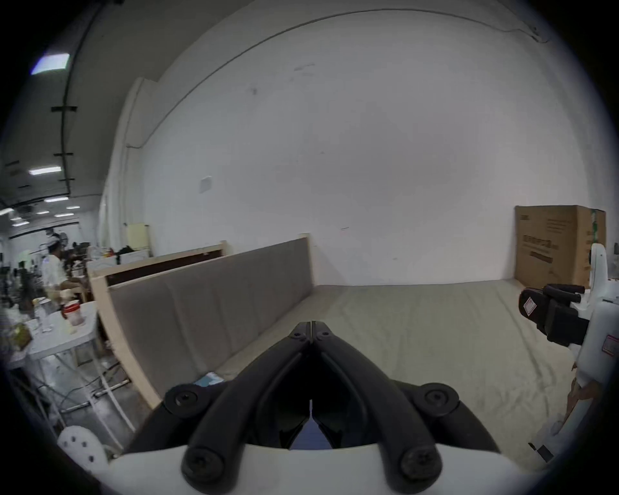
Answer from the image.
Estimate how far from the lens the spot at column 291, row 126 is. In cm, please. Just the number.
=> 120.7
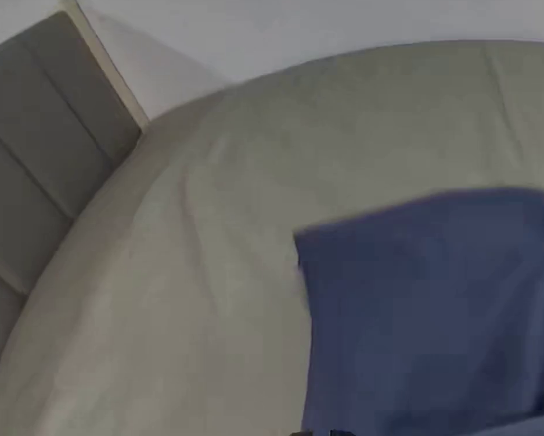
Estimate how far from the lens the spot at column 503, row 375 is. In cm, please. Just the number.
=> 11.9
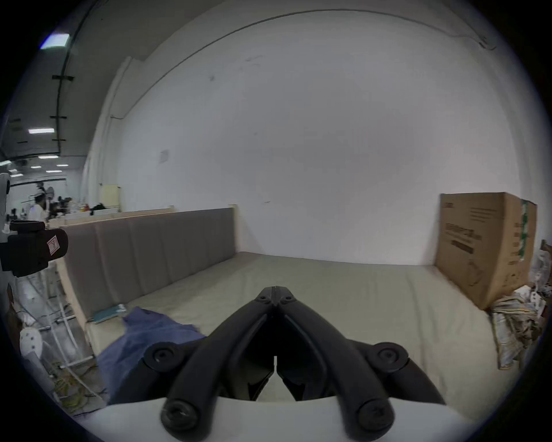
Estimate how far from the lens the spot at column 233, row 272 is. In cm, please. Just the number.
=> 88.0
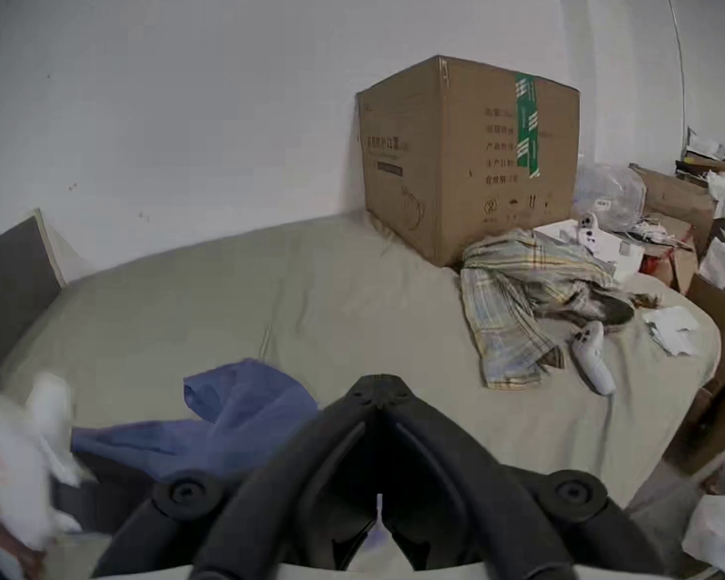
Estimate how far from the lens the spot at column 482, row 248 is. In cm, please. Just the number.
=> 56.2
